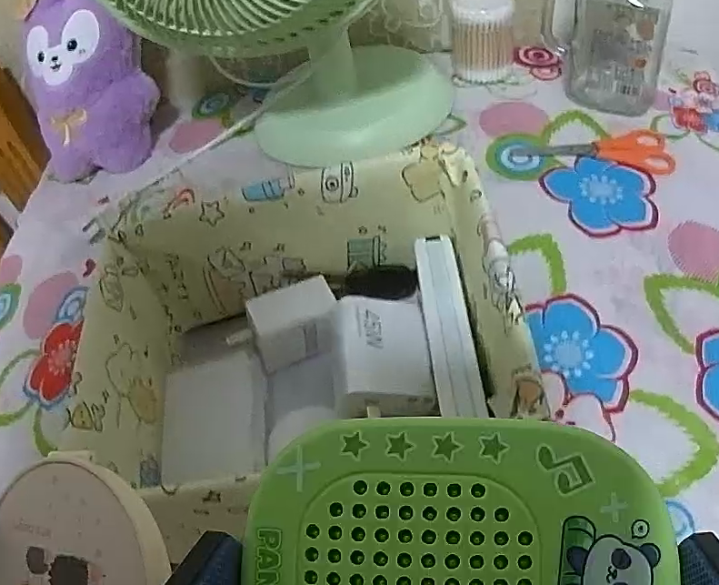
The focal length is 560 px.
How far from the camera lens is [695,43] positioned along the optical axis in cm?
49.2

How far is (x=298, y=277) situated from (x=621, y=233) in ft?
0.68

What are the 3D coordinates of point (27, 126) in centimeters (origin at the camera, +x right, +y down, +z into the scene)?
(-37.8, -19.8, 53.3)

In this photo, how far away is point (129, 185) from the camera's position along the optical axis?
48.6 cm

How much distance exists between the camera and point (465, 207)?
0.26m

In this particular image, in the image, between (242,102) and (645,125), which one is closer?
(645,125)

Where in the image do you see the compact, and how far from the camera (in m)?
(70,564), 0.126 m

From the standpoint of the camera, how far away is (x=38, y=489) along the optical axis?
0.14 meters

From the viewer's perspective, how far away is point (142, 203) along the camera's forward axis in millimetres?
461

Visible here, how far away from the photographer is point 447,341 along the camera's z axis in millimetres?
254

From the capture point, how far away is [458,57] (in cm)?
46.9

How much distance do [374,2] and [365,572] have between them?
0.32 m

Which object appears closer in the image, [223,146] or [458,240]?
[458,240]

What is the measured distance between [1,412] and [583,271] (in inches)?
16.69

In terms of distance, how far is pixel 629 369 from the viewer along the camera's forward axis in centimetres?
27.8

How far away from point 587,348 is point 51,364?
0.37 m

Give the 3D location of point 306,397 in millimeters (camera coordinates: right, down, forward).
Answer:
(-29, 56, 300)

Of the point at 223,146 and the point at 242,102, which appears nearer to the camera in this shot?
the point at 223,146
